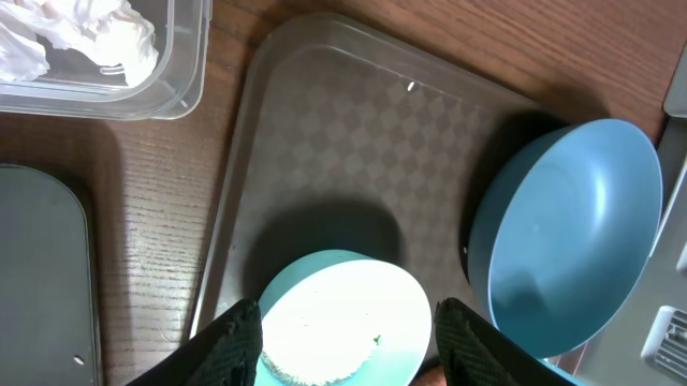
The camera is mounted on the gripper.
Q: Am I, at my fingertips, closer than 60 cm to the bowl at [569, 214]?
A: yes
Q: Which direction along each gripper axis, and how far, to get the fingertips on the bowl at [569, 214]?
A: right: 21.3 cm, down: 9.1 cm, forward: 21.6 cm
